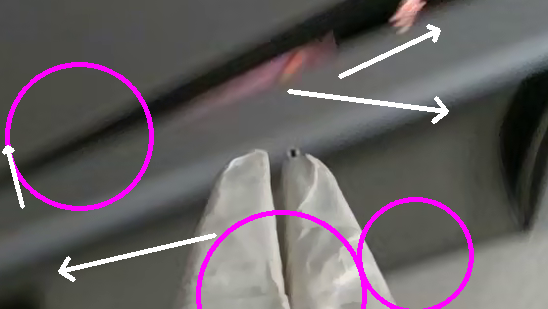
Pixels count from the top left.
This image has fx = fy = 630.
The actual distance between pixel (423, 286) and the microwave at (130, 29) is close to 12in.
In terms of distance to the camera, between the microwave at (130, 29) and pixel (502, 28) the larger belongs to the microwave at (130, 29).
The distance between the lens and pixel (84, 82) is 11in.
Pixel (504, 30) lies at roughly 9in from the camera.
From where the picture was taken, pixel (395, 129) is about 10in away.
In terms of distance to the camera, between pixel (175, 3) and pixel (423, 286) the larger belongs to pixel (423, 286).
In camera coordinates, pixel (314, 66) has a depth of 10in.
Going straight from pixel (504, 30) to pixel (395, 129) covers 2in.
